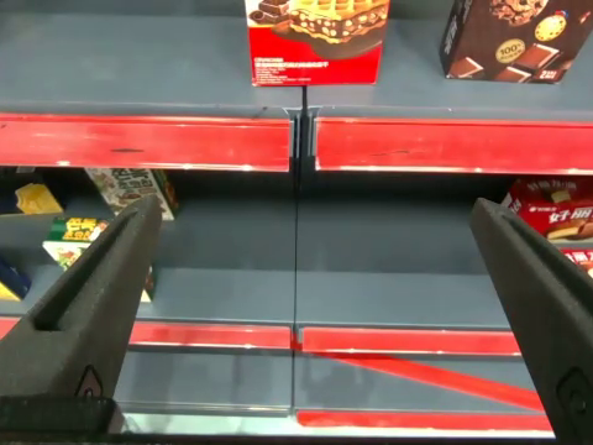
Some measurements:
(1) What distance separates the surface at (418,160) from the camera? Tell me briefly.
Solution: Close to 33.8 centimeters.
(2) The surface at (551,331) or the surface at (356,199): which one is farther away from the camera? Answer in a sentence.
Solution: I think the surface at (356,199).
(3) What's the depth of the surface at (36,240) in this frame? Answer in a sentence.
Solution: The camera is 69.3 centimeters from the surface at (36,240).
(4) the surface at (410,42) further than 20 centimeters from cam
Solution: Yes
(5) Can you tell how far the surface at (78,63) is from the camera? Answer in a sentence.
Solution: It's 33.5 centimeters away.
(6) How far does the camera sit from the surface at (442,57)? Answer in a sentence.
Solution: It's roughly 34.4 centimeters from the lens.
